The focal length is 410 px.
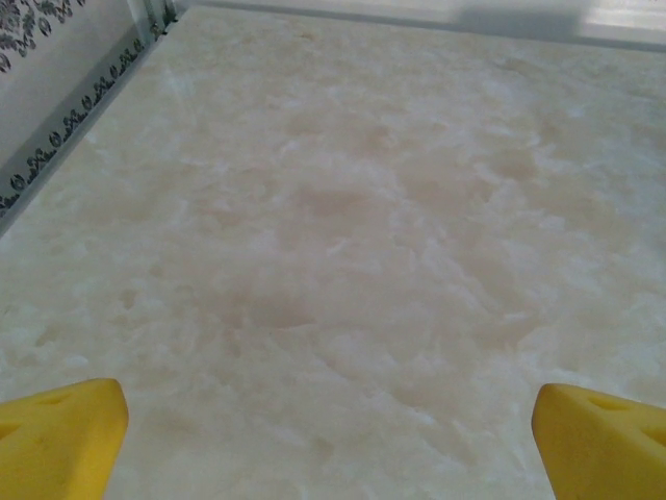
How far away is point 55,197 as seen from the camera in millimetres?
301

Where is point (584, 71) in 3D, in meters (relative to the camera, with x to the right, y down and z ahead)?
(0.252, -0.178, 0.395)

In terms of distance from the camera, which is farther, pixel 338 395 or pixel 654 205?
pixel 654 205

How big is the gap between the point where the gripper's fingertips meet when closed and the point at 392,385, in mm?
139

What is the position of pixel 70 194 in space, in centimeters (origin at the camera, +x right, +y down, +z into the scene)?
(-19.1, -4.4, 30.2)

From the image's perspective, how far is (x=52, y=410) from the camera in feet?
0.244

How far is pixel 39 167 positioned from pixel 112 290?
21.2 cm

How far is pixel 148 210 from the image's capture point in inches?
11.54

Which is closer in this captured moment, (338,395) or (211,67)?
(338,395)

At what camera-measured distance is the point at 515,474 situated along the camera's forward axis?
0.648 feet

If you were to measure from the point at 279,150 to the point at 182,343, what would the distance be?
17.0cm

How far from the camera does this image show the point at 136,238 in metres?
0.279

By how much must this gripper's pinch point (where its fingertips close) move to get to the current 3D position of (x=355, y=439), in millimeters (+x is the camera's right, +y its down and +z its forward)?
(14, 60, 114)

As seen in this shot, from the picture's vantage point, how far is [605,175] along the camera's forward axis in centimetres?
31.4

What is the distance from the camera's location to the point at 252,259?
270 millimetres

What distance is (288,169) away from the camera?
31.7 centimetres

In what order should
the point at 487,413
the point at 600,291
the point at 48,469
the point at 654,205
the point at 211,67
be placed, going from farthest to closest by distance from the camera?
the point at 211,67 > the point at 654,205 > the point at 600,291 > the point at 487,413 > the point at 48,469

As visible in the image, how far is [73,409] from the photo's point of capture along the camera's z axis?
0.250 ft

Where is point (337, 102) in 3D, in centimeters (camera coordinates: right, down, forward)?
(1.0, -13.5, 36.6)

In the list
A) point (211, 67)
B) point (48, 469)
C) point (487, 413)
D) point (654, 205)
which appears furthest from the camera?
point (211, 67)

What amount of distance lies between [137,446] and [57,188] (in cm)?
20.8

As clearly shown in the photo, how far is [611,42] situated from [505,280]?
1.177ft

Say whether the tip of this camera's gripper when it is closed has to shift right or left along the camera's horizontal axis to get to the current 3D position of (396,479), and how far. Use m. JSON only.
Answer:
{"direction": "right", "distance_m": 0.034}

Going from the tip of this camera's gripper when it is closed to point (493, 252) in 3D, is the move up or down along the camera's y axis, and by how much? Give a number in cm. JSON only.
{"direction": "up", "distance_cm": 3.5}

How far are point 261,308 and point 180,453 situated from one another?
0.288 ft

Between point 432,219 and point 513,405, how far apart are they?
0.426ft
